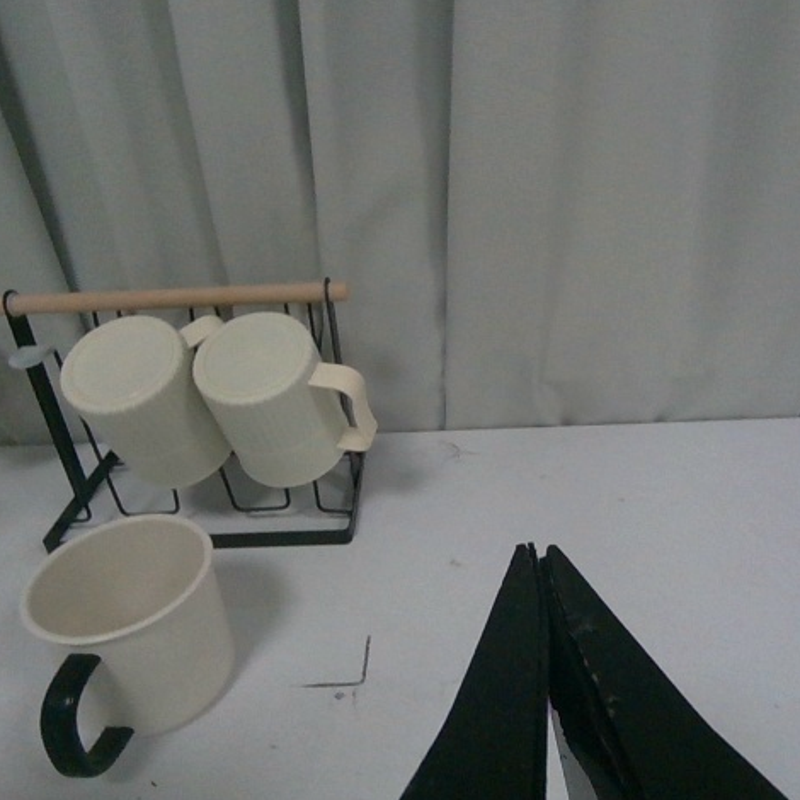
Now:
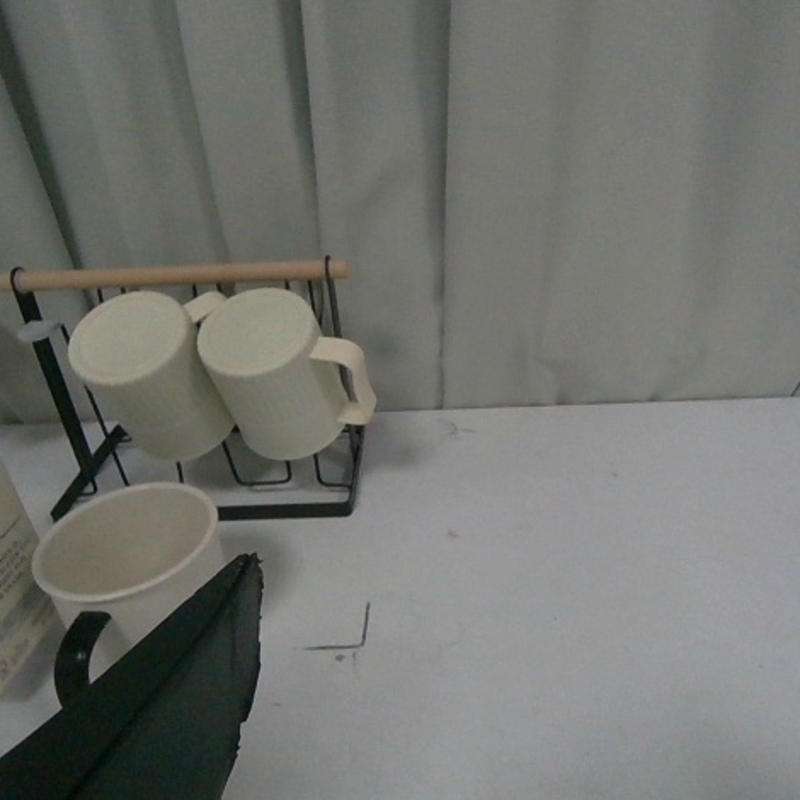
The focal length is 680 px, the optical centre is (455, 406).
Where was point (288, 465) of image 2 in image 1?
[287, 492]
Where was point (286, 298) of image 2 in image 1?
[285, 323]
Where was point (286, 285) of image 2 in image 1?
[285, 307]
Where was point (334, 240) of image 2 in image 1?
[334, 260]
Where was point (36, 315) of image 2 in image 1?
[29, 340]
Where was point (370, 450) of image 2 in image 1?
[370, 474]
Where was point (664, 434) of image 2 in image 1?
[671, 457]
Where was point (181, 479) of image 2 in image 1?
[177, 505]
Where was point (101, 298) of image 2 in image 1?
[96, 322]
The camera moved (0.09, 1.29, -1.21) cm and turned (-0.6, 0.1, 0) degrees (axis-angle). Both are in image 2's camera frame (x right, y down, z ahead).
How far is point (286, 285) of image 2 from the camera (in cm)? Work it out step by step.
Match in image 1: (285, 307)
Lens distortion: small
Without the rotation = (285, 307) rotated by (0.6, -0.1, 0) degrees = (283, 300)
Parallax in y = 300 - 285 = 15 px
Pixels from centre = 300 - 406 = -106 px
Depth = (focal length × move down - pixels from centre × move ahead) / parallax = (680 × 1.29 - (-106) × (-1.21)) / 15 = (877.2 - 128.26) / 15 = 748.94 / 15 = 49.9 cm
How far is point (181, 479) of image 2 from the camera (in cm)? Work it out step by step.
Match in image 1: (177, 505)
Lens distortion: small
Without the rotation = (177, 505) rotated by (0.6, -0.1, 0) degrees = (176, 498)
Parallax in y = 498 - 479 = 19 px
Pixels from centre = 498 - 406 = 92 px
Depth = (focal length × move down - pixels from centre × move ahead) / parallax = (680 × 1.29 - 92 × (-1.21)) / 19 = (877.2 - (-111.32)) / 19 = 988.52 / 19 = 52.0 cm
